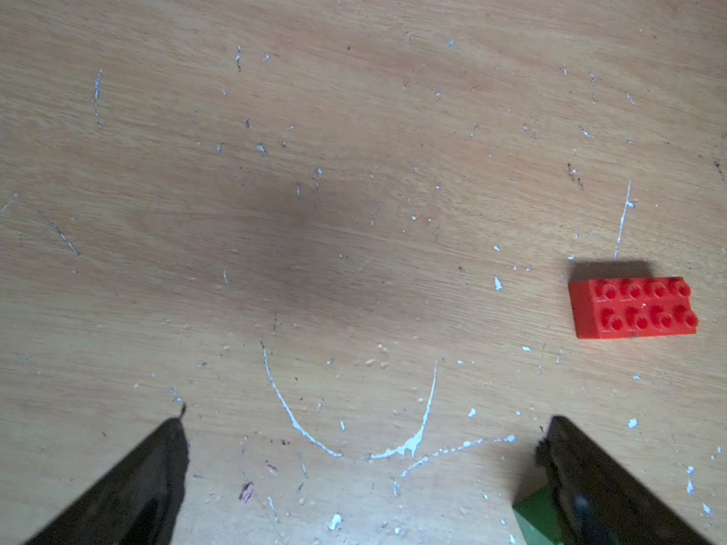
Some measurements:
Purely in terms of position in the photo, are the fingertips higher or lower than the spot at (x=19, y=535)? Higher.
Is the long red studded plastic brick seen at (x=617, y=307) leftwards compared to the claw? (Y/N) N.
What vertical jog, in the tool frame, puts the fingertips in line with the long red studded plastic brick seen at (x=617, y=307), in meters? Down by 0.050 meters.
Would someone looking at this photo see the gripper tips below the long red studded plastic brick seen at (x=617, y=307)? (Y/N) Y.
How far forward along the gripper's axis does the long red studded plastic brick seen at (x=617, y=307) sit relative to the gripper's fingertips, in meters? 0.112 meters.
